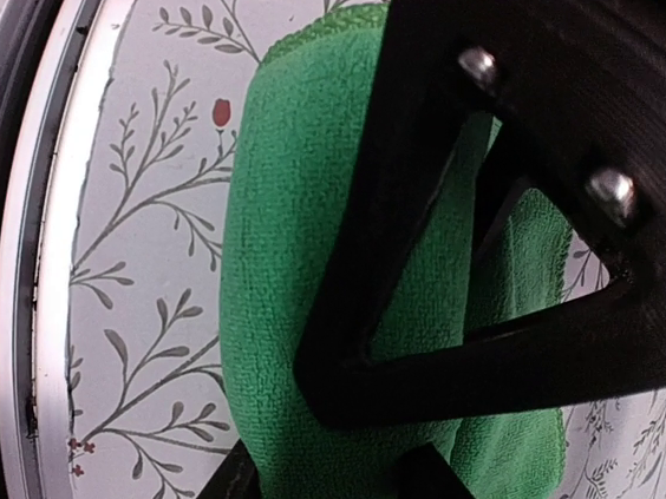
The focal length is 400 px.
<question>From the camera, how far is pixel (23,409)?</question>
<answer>10.6 cm</answer>
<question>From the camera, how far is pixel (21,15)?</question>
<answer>9.4 cm</answer>
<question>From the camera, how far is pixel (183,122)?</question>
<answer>10.7 cm</answer>
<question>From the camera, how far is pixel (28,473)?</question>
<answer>10.4 cm</answer>
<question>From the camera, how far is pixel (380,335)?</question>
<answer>7.5 cm</answer>
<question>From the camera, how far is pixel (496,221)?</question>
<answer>10.0 cm</answer>
